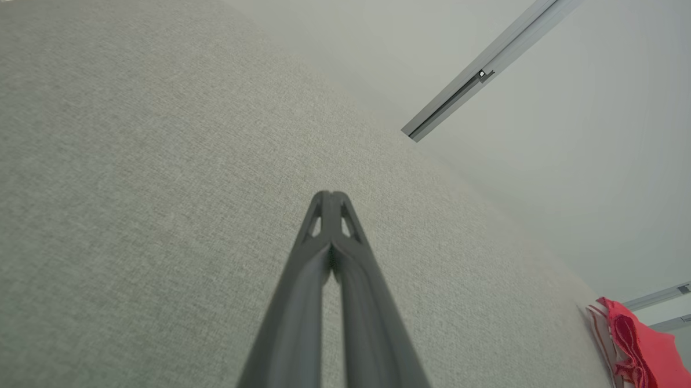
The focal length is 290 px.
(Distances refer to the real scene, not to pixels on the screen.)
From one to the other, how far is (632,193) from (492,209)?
2.039ft

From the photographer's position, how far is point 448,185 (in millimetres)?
427

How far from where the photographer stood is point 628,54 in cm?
58.3

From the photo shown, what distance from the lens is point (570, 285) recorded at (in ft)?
1.679

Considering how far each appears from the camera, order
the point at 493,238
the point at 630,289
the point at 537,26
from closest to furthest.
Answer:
the point at 493,238, the point at 537,26, the point at 630,289

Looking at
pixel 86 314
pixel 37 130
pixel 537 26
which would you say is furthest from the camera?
pixel 537 26

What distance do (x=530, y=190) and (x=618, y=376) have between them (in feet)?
1.788

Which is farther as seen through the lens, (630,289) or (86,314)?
(630,289)

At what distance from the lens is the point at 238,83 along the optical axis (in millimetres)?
273

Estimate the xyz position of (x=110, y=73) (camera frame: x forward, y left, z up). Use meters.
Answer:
(0.198, 0.176, 0.090)

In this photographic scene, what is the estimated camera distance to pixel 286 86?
1.049 feet

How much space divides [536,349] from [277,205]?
1.051 feet

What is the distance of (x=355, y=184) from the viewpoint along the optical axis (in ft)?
0.933

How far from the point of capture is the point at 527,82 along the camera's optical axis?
65.9cm

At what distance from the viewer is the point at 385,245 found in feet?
0.845

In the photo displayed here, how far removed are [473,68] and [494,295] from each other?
55.3 centimetres

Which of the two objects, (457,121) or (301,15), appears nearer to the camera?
(301,15)

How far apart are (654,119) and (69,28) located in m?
1.060

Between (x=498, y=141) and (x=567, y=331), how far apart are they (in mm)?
510

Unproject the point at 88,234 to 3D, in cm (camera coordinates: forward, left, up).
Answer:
(14.2, 13.4, -2.2)

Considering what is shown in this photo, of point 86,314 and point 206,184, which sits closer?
point 86,314

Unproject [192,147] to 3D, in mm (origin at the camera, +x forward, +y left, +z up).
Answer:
(201, 111, 34)

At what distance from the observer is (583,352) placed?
0.382 meters
